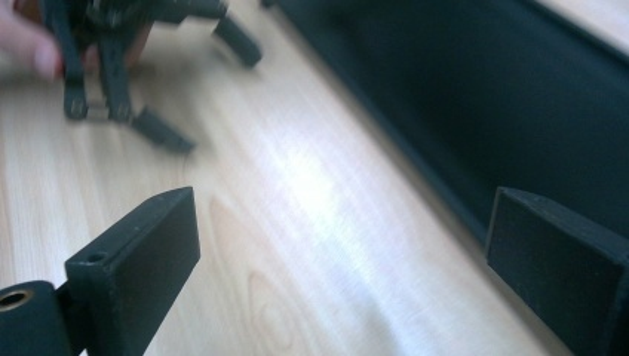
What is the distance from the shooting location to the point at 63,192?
0.682 ft

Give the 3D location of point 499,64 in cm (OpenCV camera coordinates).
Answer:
(15.0, -9.2, 25.9)

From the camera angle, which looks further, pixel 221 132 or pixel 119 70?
pixel 221 132

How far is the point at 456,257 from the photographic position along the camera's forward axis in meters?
0.19

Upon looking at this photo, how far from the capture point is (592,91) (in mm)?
242

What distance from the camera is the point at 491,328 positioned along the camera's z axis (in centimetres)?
16.6

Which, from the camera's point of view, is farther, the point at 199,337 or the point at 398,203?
the point at 398,203

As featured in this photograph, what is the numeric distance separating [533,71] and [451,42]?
0.07 metres

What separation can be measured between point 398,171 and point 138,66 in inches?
8.97

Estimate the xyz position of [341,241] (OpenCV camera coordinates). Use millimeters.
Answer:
(16, 37, 191)

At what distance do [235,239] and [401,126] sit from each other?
137mm

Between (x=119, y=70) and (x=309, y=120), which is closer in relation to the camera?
(x=119, y=70)

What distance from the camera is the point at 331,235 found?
0.19 m

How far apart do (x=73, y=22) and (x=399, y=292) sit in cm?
24.0

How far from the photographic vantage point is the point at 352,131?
0.23 meters

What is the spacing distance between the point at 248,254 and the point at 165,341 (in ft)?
0.20

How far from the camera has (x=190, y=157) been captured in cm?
22.1

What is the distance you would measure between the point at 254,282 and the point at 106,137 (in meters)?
0.16

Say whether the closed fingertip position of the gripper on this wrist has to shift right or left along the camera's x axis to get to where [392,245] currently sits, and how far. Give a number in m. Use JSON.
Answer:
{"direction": "right", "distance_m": 0.037}

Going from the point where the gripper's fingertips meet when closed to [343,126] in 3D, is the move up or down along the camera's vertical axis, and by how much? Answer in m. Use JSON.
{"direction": "up", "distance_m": 0.044}

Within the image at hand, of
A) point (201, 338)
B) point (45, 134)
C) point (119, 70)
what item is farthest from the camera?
point (45, 134)

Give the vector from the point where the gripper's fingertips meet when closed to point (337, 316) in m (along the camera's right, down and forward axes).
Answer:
(0.003, 0.065, 0.052)

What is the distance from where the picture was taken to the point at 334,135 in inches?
9.15

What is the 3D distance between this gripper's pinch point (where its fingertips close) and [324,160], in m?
0.11

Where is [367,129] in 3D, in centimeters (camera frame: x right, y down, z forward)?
(3.8, -3.4, 23.2)

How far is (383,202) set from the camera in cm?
20.6

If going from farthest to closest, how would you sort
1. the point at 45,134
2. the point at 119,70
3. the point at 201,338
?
the point at 45,134, the point at 119,70, the point at 201,338
